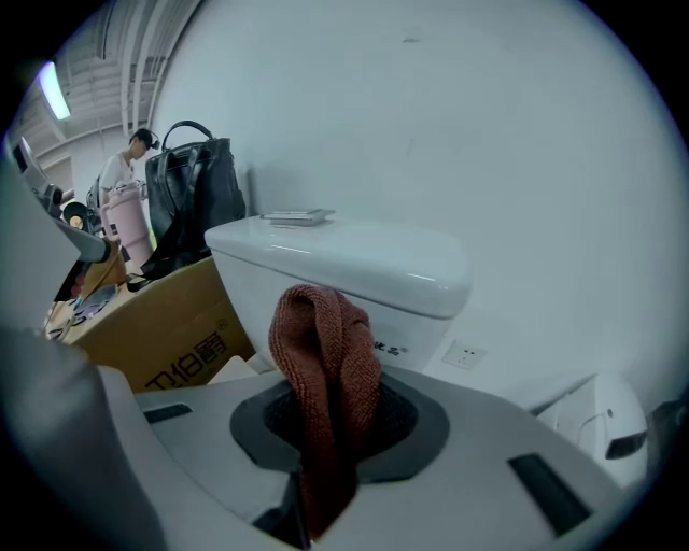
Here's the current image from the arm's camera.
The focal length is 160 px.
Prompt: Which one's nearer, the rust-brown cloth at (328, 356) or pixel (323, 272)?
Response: rust-brown cloth at (328, 356)

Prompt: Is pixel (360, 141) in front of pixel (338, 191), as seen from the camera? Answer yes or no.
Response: yes

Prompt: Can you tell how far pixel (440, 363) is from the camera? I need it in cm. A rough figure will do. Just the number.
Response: 34

